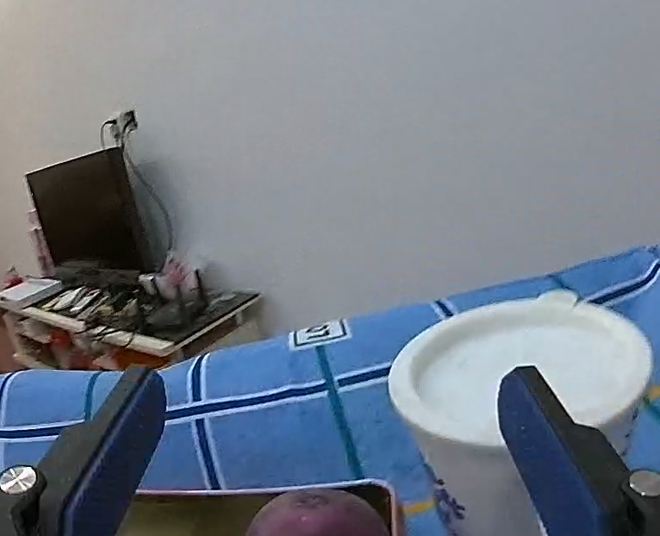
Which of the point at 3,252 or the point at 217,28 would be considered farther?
the point at 3,252

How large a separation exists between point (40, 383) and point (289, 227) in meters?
1.18

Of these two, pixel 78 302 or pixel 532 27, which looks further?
pixel 78 302

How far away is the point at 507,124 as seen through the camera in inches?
41.05

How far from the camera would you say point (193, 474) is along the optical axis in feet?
0.90

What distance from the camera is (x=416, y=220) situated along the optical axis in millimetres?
1253

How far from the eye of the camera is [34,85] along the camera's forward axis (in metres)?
2.07

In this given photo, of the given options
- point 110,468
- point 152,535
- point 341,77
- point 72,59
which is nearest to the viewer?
point 110,468

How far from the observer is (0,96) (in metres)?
2.34

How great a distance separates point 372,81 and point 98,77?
116.8 cm

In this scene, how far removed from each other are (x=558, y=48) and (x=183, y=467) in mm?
1002

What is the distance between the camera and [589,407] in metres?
0.15

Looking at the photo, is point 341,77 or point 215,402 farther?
point 341,77

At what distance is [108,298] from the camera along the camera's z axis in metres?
1.77

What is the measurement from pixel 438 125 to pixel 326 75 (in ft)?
1.03

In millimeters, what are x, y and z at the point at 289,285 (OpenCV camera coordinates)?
(-118, 52, 1557)

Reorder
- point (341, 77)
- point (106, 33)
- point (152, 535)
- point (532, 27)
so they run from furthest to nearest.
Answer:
point (106, 33)
point (341, 77)
point (532, 27)
point (152, 535)

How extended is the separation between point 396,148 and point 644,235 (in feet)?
1.96

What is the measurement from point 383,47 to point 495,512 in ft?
3.72

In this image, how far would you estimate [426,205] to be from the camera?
1222 millimetres

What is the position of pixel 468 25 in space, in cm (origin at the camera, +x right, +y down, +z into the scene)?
(29.3, -50.7, 100.6)

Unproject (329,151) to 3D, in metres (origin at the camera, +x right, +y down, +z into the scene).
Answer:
(-0.001, -0.295, 1.320)

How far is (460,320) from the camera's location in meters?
0.22
